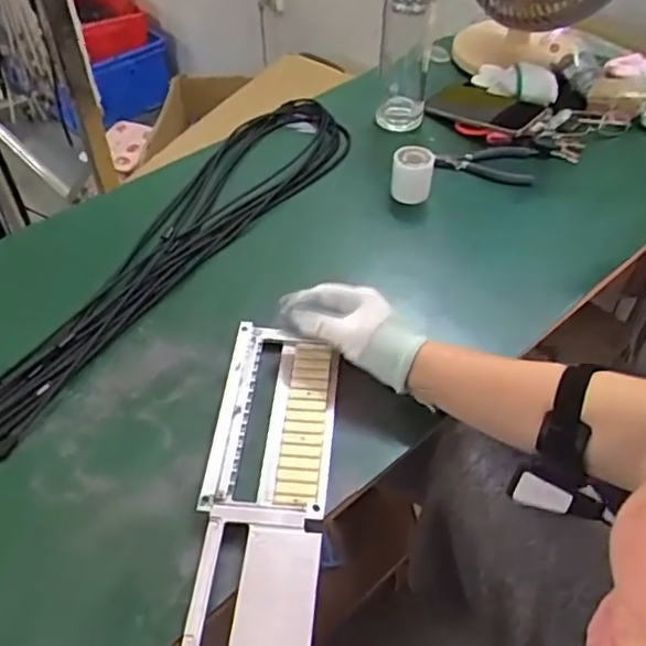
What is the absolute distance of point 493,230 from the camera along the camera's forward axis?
0.825m

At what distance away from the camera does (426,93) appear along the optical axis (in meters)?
1.005

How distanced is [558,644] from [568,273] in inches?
17.73

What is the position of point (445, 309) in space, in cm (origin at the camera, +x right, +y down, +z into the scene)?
(15.2, -1.7, 83.0)

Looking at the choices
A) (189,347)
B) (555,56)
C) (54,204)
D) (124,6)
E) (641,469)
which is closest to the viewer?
(641,469)

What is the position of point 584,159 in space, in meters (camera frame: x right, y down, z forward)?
(0.342, -0.214, 0.877)

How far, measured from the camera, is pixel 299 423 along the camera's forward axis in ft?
1.936

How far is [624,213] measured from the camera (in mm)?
836

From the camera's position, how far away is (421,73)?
1.033m

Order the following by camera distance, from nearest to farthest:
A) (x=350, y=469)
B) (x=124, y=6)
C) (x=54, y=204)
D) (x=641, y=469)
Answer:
(x=641, y=469) → (x=350, y=469) → (x=54, y=204) → (x=124, y=6)

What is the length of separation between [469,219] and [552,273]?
0.411 ft

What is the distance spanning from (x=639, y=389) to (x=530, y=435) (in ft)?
0.306

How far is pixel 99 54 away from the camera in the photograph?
215.7 centimetres

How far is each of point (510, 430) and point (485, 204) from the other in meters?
0.361

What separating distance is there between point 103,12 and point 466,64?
1.794 m

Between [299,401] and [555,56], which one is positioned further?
[555,56]

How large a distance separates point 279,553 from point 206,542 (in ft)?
0.184

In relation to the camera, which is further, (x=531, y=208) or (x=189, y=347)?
(x=531, y=208)

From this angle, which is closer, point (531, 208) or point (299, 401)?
point (299, 401)

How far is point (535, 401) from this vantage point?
0.546 m

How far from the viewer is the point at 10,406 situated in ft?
1.976

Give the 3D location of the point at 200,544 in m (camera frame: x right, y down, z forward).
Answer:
(-0.095, 0.171, 0.520)

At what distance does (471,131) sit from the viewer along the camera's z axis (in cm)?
92.1
